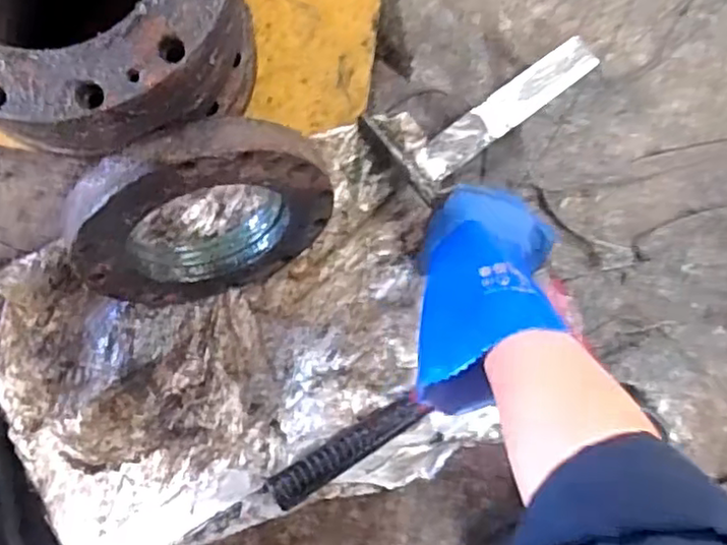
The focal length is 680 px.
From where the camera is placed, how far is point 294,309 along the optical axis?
609 mm

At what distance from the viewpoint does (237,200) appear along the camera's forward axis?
0.609 meters

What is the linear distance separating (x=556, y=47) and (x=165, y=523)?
56.5 centimetres

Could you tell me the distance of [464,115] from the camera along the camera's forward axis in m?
0.623

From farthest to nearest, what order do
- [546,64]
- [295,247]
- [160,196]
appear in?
[546,64], [295,247], [160,196]

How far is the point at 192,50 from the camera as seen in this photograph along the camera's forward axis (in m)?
0.357

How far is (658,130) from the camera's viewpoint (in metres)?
0.670

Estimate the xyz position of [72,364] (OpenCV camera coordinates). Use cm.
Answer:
(-24.8, 7.8, 57.7)

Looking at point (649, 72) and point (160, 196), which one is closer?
point (160, 196)

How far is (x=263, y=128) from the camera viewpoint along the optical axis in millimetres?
473

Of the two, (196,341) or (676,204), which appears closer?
(196,341)

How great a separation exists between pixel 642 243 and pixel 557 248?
0.086 metres

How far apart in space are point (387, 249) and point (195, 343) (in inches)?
7.56

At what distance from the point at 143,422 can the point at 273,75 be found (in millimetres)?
329

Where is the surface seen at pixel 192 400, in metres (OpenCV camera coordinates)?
(-0.150, 0.112, 0.597)

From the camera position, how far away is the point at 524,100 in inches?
25.09

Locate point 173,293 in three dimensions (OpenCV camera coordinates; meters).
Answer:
(-0.161, 0.018, 0.575)

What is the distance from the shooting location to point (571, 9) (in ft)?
2.147

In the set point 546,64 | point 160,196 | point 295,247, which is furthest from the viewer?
point 546,64

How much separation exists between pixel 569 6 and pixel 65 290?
533mm

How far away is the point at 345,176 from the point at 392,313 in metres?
0.131

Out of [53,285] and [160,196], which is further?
[53,285]

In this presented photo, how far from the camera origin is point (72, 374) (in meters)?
0.574
